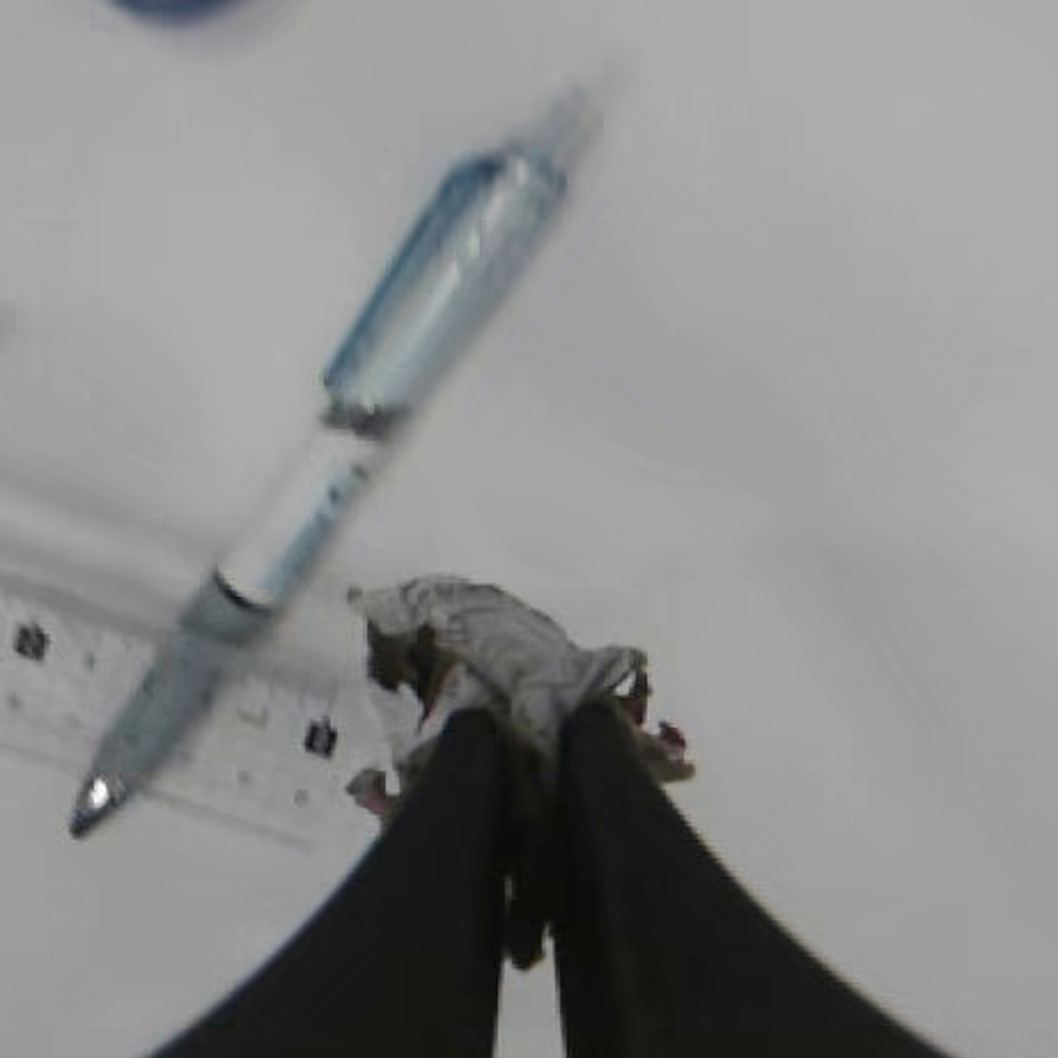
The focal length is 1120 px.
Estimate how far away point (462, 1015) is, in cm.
6.8
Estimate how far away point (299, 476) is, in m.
0.185
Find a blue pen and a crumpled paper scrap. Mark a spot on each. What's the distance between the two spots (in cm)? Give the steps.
Blue pen: pixel (336, 471), depth ≈ 18.4 cm
Crumpled paper scrap: pixel (499, 648), depth ≈ 12.8 cm
Offset in the image plane ≈ 3.6 cm
Depth offset = 18.4 - 12.8 = 5.6 cm
Straight-line distance = √(offset in the image plane² + depth offset²) = √(3.6² + 5.6²) = 6.7 cm
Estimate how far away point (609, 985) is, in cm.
7.4
